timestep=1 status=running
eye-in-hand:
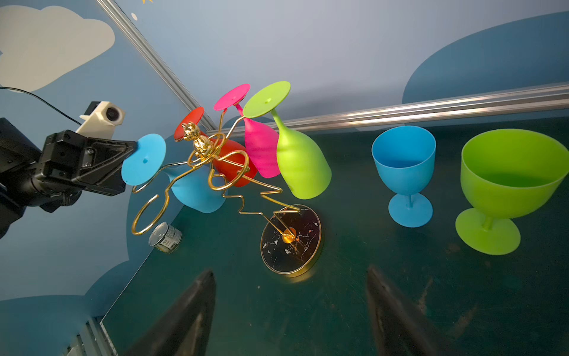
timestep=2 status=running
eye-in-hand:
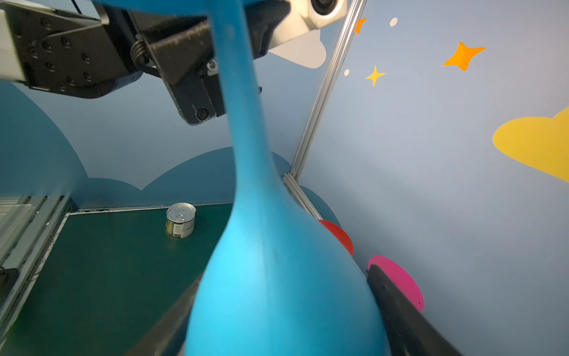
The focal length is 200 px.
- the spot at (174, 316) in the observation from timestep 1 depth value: 0.066 meters.
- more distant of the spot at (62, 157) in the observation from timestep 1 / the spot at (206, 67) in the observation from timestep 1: The spot at (206, 67) in the observation from timestep 1.
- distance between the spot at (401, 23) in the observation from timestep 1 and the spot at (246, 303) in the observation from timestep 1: 0.620 meters.
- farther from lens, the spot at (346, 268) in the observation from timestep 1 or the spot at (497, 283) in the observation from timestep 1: The spot at (346, 268) in the observation from timestep 1.
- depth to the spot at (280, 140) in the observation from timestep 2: 0.785 meters.
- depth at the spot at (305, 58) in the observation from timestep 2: 0.673 meters.
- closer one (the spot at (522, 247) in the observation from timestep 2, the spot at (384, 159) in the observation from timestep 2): The spot at (522, 247) in the observation from timestep 2.
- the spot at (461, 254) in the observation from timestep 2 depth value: 0.405 meters.
